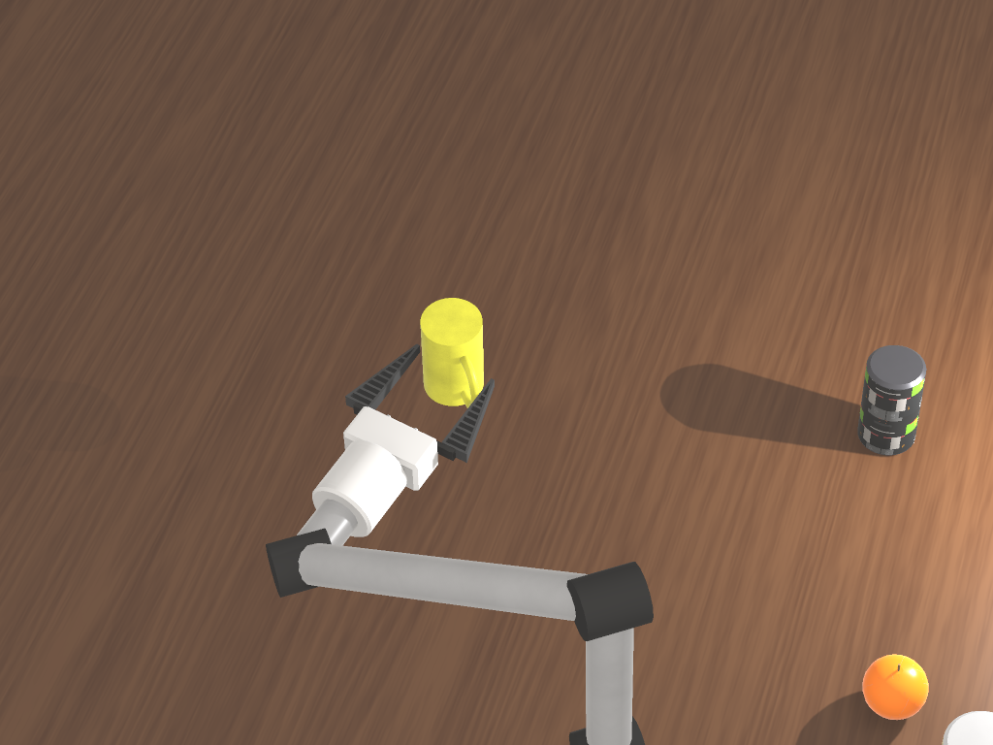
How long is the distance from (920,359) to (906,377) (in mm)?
33

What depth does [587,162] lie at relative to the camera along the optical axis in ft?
9.824

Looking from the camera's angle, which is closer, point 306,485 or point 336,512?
point 336,512

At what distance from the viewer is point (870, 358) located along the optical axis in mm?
2599

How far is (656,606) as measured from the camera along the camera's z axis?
2533 mm

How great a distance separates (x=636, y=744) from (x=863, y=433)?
566mm

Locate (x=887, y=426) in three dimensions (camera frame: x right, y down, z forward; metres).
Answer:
(0.438, 0.060, 2.619)

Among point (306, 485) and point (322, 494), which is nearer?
point (322, 494)

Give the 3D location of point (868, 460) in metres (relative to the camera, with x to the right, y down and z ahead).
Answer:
(0.423, 0.100, 2.658)

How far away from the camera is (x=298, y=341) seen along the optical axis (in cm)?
280.4

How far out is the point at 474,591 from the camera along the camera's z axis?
218.8cm

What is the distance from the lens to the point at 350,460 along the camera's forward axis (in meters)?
2.431

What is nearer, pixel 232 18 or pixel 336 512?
pixel 336 512

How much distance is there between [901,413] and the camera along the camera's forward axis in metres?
2.602

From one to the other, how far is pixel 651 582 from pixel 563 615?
1.479ft

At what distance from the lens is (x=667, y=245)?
9.488 ft

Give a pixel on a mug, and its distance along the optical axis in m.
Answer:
[452, 351], 2.509 m

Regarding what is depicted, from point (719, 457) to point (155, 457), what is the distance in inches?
25.47
